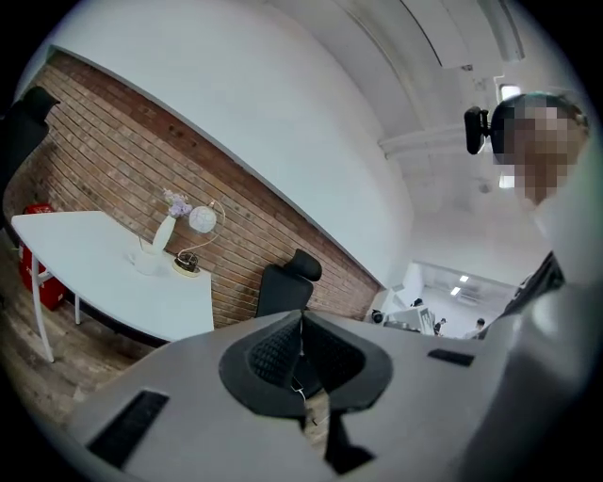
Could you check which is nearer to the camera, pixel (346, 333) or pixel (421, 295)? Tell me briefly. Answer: Pixel (346, 333), by the look of it.
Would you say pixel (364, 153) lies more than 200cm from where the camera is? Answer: No
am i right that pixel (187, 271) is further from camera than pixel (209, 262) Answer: No
